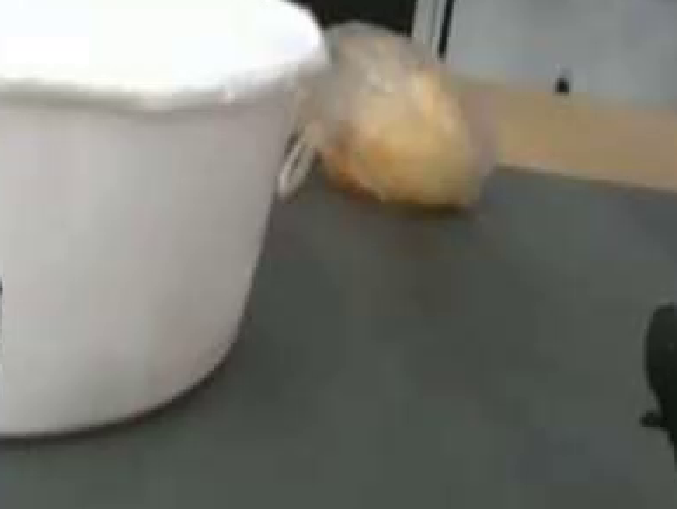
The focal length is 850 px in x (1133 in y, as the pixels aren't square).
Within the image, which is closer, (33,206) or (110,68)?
(33,206)

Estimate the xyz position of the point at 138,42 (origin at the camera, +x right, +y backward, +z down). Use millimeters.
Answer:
(-96, -400, -76)

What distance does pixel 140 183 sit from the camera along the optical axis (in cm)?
23.3

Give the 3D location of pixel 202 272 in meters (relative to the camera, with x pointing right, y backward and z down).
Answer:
(-0.044, -0.269, 0.004)

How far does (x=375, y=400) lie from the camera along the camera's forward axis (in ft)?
1.070

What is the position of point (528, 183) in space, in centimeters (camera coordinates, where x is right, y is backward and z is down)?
(12.7, -59.6, -3.6)

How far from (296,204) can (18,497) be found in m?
0.254

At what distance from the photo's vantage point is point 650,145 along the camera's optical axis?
2.516 ft

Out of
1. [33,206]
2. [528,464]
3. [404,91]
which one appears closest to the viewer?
[33,206]

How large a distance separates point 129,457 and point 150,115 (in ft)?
0.292

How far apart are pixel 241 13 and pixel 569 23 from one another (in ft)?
10.195

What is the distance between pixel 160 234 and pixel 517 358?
189 millimetres

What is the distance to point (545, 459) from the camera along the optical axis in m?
0.318

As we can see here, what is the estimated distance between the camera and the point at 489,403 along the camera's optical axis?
1.124 ft

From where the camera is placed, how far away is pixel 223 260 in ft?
0.910

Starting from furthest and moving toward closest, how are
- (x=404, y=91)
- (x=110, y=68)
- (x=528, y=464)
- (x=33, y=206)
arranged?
(x=404, y=91)
(x=110, y=68)
(x=528, y=464)
(x=33, y=206)

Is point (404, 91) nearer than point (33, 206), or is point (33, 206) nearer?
point (33, 206)

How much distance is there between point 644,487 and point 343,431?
0.112 metres

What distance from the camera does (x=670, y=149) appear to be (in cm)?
77.1

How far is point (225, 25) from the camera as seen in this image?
1.243 feet

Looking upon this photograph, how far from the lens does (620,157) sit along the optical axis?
0.708 m

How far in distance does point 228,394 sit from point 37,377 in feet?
0.263
